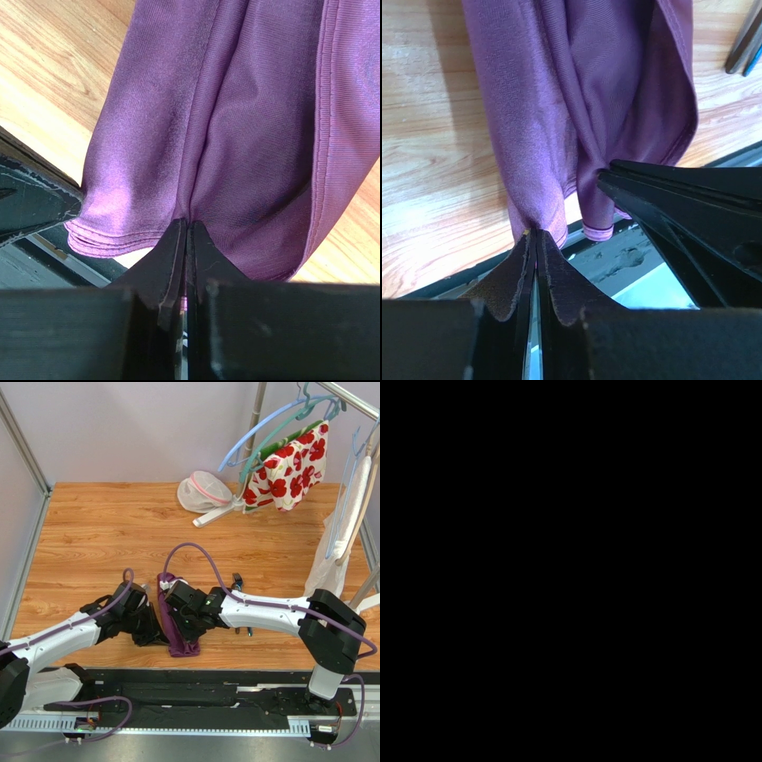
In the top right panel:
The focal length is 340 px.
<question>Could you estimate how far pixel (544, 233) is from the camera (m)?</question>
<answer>0.137 m</answer>
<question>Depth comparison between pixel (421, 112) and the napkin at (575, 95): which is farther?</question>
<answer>the napkin at (575, 95)</answer>
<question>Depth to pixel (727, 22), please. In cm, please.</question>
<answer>22.9 cm</answer>
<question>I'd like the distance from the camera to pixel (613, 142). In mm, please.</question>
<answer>177 mm</answer>
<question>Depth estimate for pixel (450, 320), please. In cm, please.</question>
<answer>3.1 cm</answer>
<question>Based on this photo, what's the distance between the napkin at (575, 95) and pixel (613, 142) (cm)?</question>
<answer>4.0 cm</answer>
